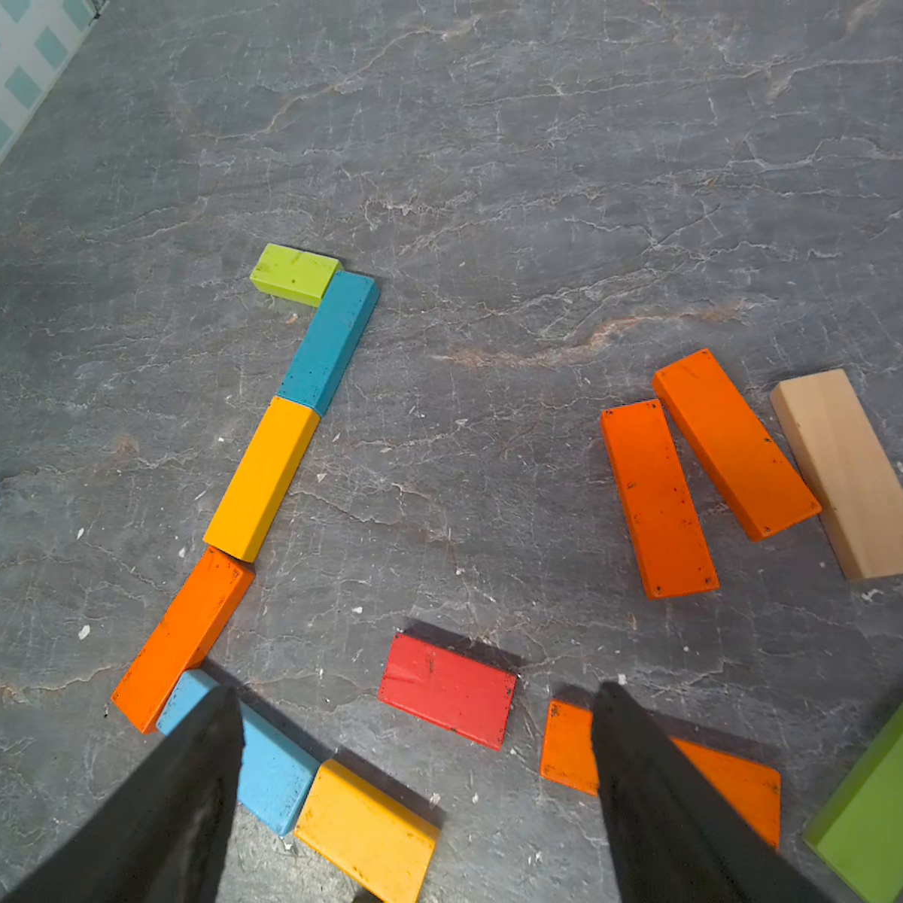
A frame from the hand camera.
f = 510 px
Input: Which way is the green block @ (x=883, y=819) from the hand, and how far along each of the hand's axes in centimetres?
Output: right 17.5, then down 11.7, then forward 4.9
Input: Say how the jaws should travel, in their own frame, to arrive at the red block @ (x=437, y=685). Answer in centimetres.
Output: right 0.8, then down 11.6, then forward 10.2
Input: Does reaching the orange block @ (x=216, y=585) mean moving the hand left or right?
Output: left
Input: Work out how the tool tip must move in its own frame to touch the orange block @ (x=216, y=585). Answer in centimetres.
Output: left 11.4, then down 10.6, then forward 15.4
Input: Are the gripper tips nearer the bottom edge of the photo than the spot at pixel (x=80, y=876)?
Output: no
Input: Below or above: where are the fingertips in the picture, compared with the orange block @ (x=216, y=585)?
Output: below
